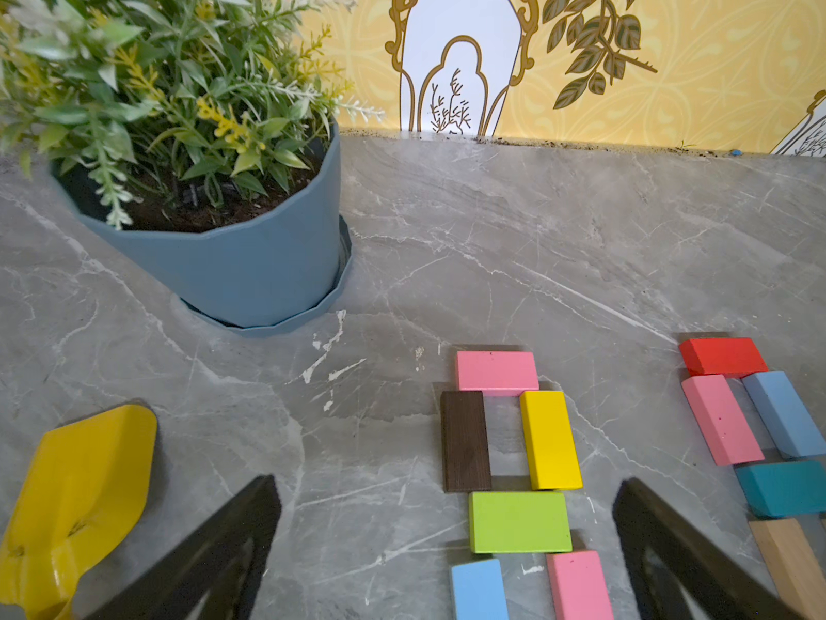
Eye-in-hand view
What's the fingertip-to-target distance if the target is the pink block (cm)? Answer in a sentence.

From the fingertips, the distance to the pink block comes to 16.8 cm.

In this wrist-cam shot, is the yellow scoop toy right of the fingers? Reply YES or NO.

NO

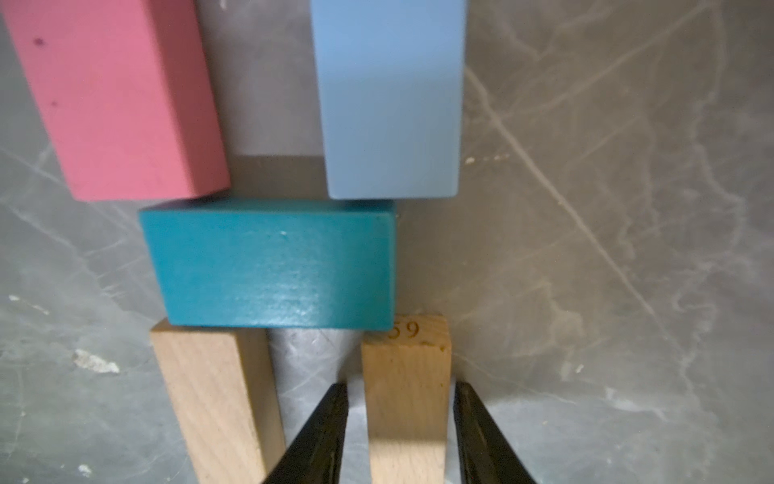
What's the fingertip-to-target distance if the target is the light blue block at (392,97) (cm)? Answer in a sentence.

From the fingertips, the distance to the light blue block at (392,97) comes to 8.8 cm.

In this wrist-cam shot, is the pink block at (117,97) right of the fingers? Reply YES or NO.

NO

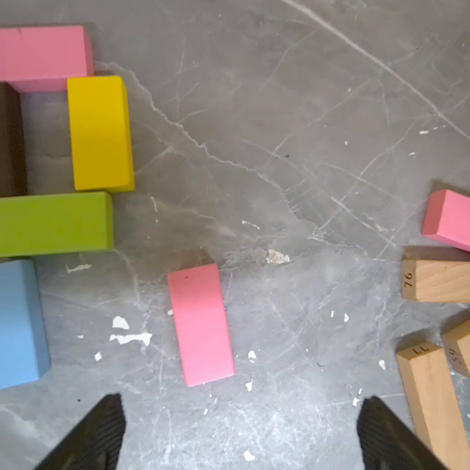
What's the fingertip-to-target distance if the target is the loose pink block at (201,323) (cm)? Answer in a sentence.

From the fingertips, the distance to the loose pink block at (201,323) comes to 8.3 cm.

In this wrist-cam shot, is the yellow block at (101,132) right of the fingers? Reply YES or NO.

NO

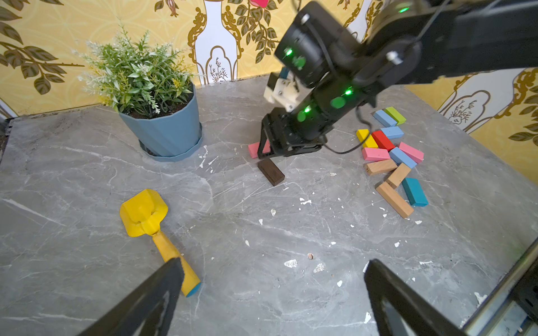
What's the fingertip-to-target distance if the target is the plant pot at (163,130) (cm)? Answer in a sentence.

From the fingertips, the distance to the plant pot comes to 31.0 cm.

In this wrist-cam shot, is the yellow scoop right of the fingers? Reply YES or NO.

NO

